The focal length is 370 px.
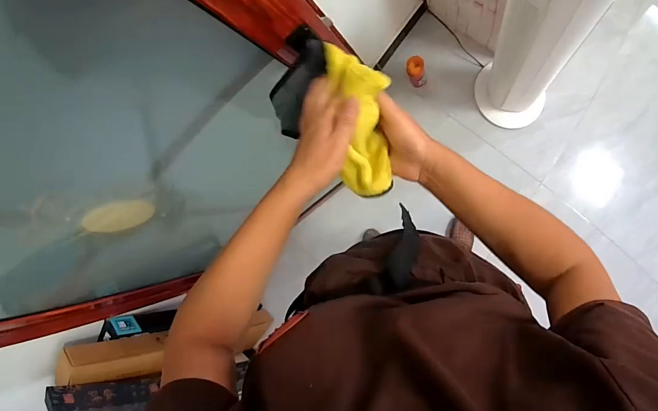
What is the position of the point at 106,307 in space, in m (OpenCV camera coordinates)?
(-0.696, 0.334, 0.975)

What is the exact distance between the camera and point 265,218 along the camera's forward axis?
391mm

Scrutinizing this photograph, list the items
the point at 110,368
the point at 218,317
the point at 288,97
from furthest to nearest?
the point at 110,368
the point at 288,97
the point at 218,317

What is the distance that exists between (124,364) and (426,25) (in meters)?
1.622

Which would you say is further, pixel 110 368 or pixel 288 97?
pixel 110 368

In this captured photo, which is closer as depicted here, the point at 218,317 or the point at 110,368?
the point at 218,317

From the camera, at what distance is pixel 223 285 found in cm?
37.3

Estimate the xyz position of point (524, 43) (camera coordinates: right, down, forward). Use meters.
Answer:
(0.429, -0.350, 0.676)

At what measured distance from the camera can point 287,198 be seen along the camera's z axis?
15.39 inches

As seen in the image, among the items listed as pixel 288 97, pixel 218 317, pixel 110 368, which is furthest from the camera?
pixel 110 368

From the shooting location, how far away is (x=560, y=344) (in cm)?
21.5

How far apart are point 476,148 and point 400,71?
437 mm

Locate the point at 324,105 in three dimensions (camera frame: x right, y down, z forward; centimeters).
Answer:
(-0.6, -11.3, 41.0)

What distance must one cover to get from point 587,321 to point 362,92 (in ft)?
1.038

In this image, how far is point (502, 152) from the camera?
1305 mm

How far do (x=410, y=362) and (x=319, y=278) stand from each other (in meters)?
0.208

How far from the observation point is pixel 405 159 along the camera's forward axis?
42.8 centimetres

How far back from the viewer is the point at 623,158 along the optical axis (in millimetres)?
1093

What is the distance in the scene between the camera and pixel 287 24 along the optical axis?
16.53 inches

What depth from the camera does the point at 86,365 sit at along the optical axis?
0.837 m

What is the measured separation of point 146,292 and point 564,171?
1540 millimetres

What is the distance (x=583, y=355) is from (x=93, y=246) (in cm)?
98.9
